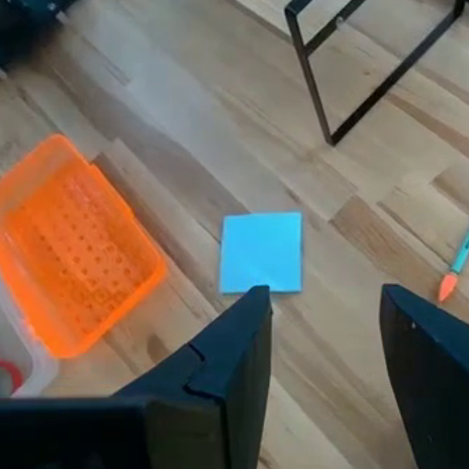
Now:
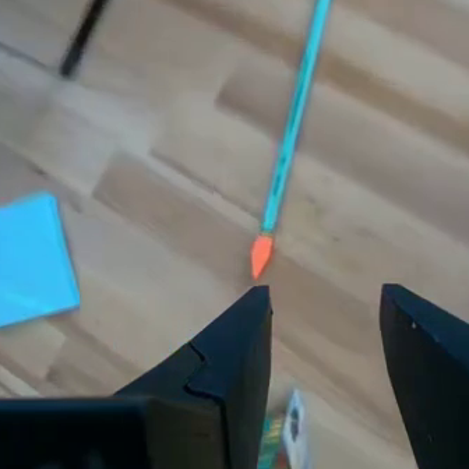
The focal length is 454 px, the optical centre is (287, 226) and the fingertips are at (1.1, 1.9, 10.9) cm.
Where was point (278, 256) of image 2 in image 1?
[458, 292]
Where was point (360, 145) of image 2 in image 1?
out of view
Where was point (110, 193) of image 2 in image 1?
[342, 222]
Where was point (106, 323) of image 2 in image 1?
[315, 309]
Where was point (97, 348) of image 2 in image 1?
[302, 326]
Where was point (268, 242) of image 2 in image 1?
[454, 280]
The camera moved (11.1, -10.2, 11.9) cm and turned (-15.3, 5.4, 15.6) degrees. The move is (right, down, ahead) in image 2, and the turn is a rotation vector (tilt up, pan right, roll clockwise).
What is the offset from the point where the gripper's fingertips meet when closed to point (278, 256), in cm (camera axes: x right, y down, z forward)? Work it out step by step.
Match in image 1: (458, 292)
Lens distortion: small
With the camera's turn undone = (458, 292) rotated by (15.3, -5.4, -15.6) degrees = (407, 129)
Parallax in x = 407 − 278 = 129 px
Pixels from centre = 407 − 287 = 120 px
Depth = (focal length × move right − pixels from centre × move ahead) / parallax = (454 × 11.1 − 120 × 11.9) / 129 = (5039.4 − 1428) / 129 = 3611.4 / 129 = 28.0 cm
Right of the camera = (x − centre x) × depth / focal length = (278 − 287) × 28.0 / 454 = -0.6 cm
Down from the camera = (y − centre y) × depth / focal length = (256 − 226) × 28.0 / 454 = 1.9 cm
From the fingertips = (right, down, depth) − fingertips = (-0.6, 1.9, 28.0) − (1.1, 1.9, 10.9) = (-1.7, 0.0, 17.1) cm
Between the fingers? no
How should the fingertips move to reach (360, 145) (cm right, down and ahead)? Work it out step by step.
Match in image 1: out of view, so can't triangulate
Depth by eye ≈ 27.3 cm
Right of the camera = (x − centre x) × depth / focal length = (360 − 287) × 27.3 / 454 = 4.4 cm
Down from the camera = (y − centre y) × depth / focal length = (145 − 226) × 27.3 / 454 = -4.9 cm
From the fingertips = (right, down, depth) − fingertips = (4.4, -4.9, 27.3) − (1.1, 1.9, 10.9) = (3.3, -6.8, 16.4) cm
Between the fingers? no
